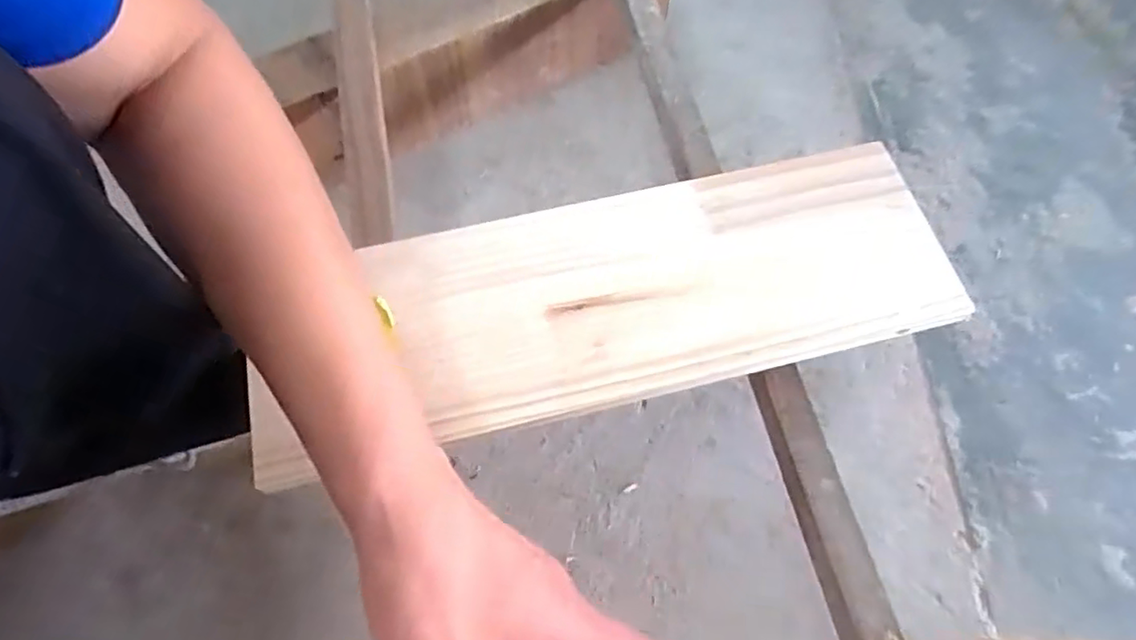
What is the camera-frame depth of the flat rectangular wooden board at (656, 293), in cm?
35.3
